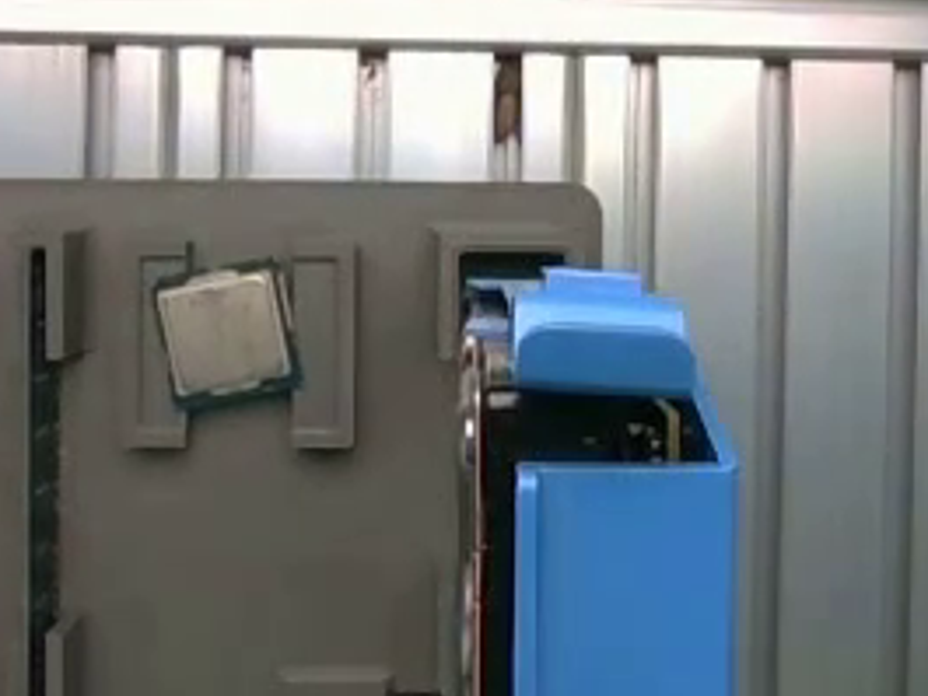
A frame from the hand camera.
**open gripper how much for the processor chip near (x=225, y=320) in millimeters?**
34

